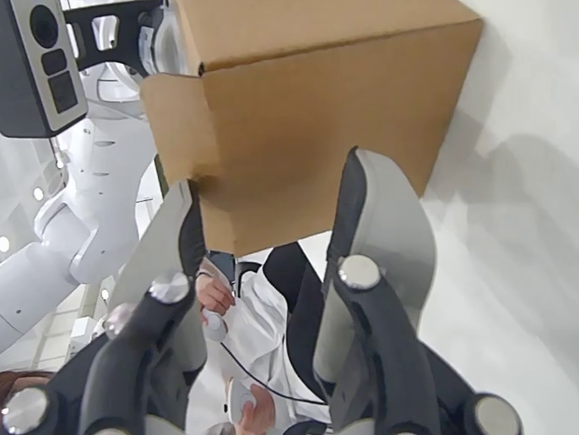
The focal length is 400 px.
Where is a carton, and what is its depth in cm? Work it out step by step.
Position in the image: (331, 34)
Edge pixels: (150, 124), (479, 33)
Apparent size = sqrt((479 - 150)^2 + (124 - 33)^2) = 341 px
Real size: about 9.7 cm
Distance from the camera = focal length * real size / apparent size = 400 * 9.7 / 341 = 11.4 cm
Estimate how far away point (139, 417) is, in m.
0.062
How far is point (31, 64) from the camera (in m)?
0.178
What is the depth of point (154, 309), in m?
0.081
